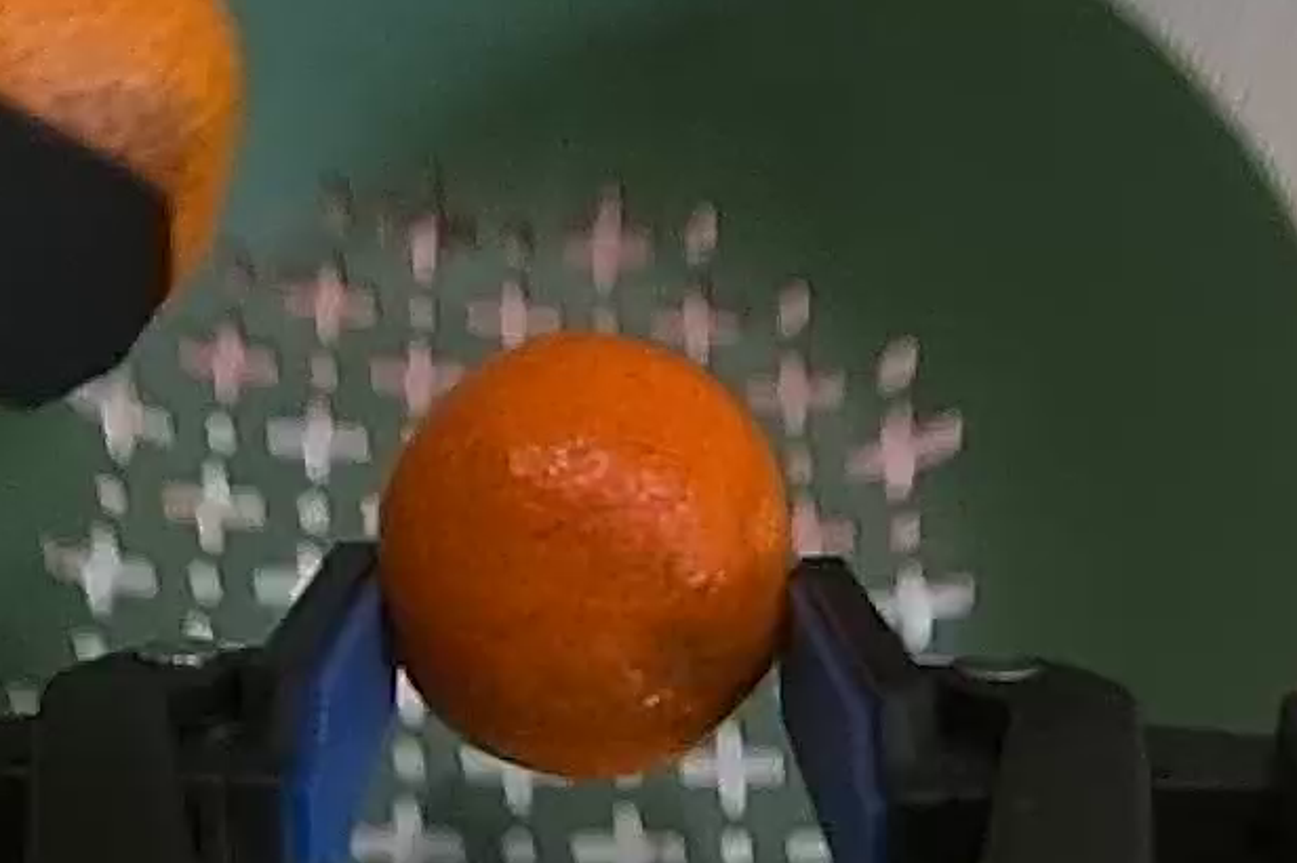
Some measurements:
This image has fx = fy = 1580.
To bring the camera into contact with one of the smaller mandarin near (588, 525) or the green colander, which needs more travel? the green colander
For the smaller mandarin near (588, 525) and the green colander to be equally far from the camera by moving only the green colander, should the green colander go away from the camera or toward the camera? toward the camera
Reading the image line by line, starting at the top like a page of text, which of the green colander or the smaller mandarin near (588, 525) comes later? the smaller mandarin
